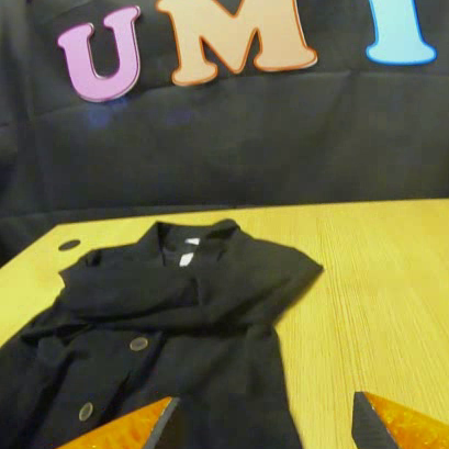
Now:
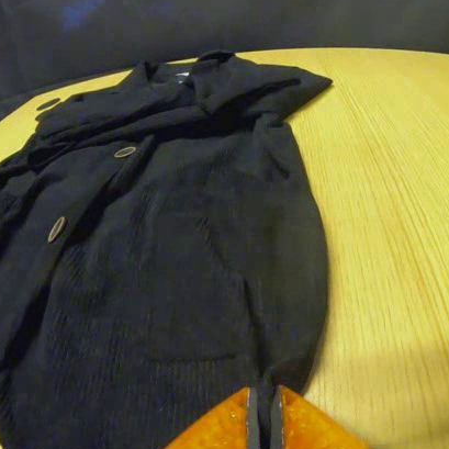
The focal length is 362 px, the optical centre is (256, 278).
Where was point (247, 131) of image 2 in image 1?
[240, 338]
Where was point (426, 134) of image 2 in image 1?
[396, 332]
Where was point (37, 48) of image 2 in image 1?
[61, 170]
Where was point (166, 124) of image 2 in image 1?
[172, 325]
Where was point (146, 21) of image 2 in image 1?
[162, 161]
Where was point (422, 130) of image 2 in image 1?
[393, 326]
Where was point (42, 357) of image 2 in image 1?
out of view
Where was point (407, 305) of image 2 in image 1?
out of view
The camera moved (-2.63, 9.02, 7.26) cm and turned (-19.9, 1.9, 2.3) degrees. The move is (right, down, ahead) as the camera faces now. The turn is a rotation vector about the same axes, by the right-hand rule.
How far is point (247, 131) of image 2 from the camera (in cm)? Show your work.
Same point in image 1: (240, 338)
Lens distortion: too large to triangulate
Depth by eye ≈ 31.6 cm
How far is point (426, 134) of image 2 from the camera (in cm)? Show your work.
Same point in image 1: (396, 332)
Lens distortion: too large to triangulate
Depth by eye ≈ 30.1 cm
